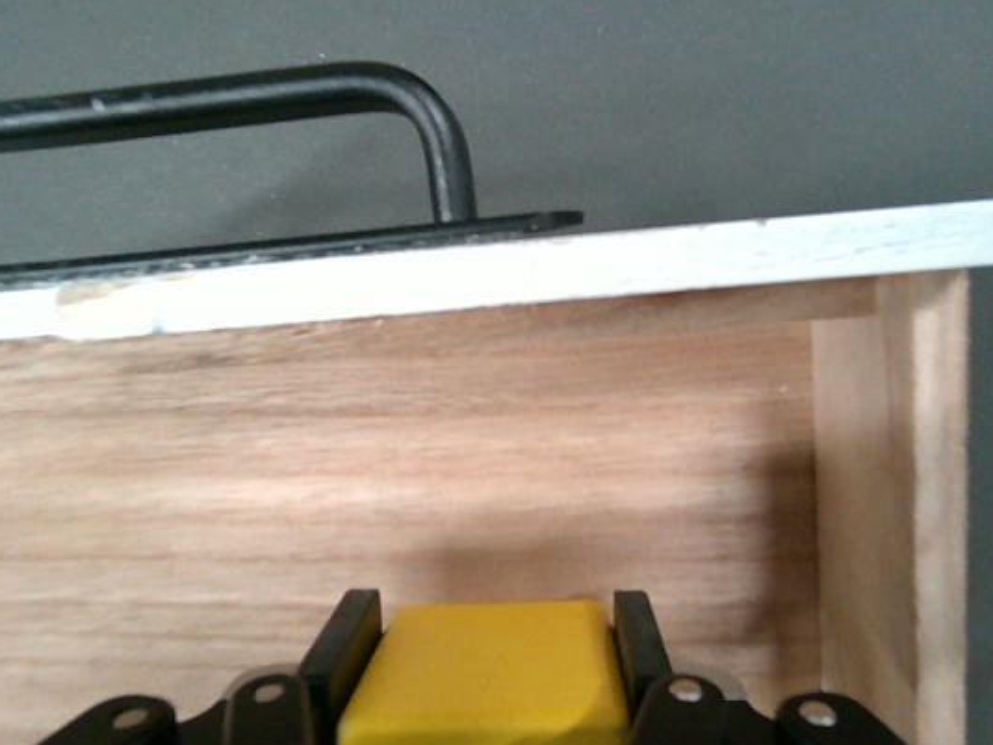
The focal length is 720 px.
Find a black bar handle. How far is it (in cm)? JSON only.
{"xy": [340, 88], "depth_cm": 12.9}
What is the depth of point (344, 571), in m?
0.181
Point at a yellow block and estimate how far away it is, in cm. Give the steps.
Location: (483, 719)
Edges: (344, 714), (626, 714)
Apparent size = 626 - 344 = 282 px
Physical size: about 4.7 cm
Depth = focal length * physical size / apparent size = 720 * 4.7 / 282 = 12.0 cm
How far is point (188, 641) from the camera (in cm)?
18.6
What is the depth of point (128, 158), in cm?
27.2
